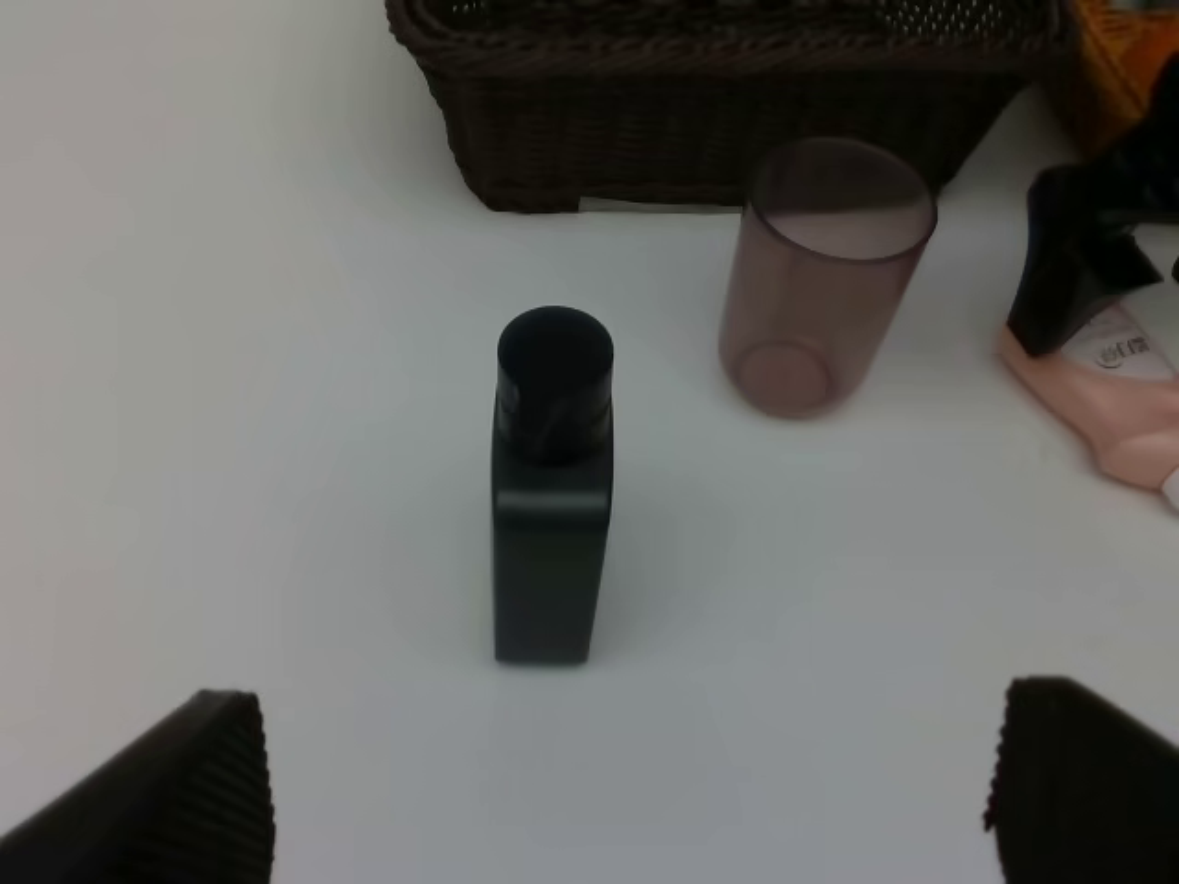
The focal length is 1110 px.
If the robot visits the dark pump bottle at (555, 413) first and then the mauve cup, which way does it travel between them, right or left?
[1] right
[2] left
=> [1]
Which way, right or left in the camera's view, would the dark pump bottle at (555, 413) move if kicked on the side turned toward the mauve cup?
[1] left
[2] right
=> [1]
